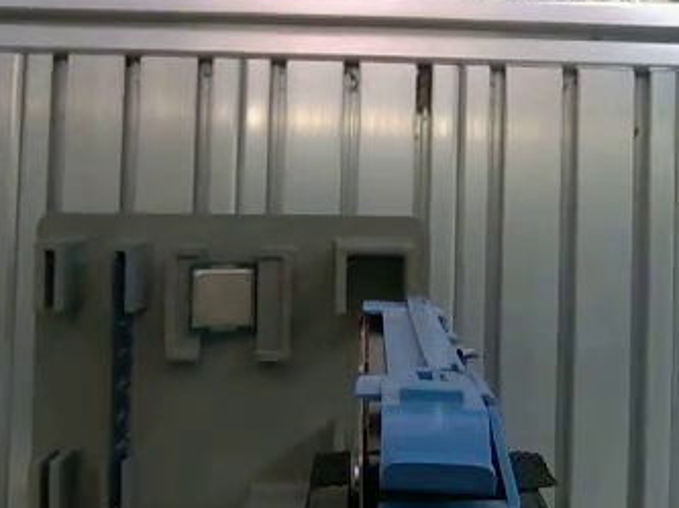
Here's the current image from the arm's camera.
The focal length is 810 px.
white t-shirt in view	no
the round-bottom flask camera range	not visible
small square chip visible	yes
